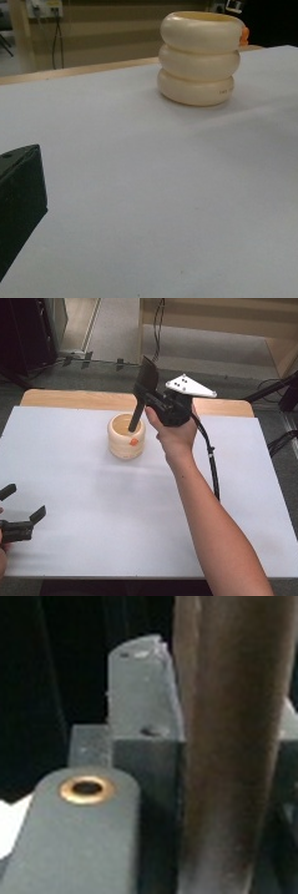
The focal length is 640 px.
[request] Ranking the spot at pixel (135, 740) and the spot at pixel (51, 877) by distance from the camera, which comes out farther?
[reply] the spot at pixel (135, 740)
[request] Ranking the spot at pixel (258, 834) and the spot at pixel (62, 655) by distance from the camera, which comes out farther?
[reply] the spot at pixel (62, 655)
[request] Looking at this photo, what's the depth of the spot at pixel (167, 813)?
[reply] 8.7 centimetres
[request] Tell me how far into the scene the spot at pixel (217, 880) sits, measured from the camera.
[reply] 8.1 centimetres
[request] How far does the camera sit from the spot at pixel (226, 860)?
[reply] 7.9 centimetres
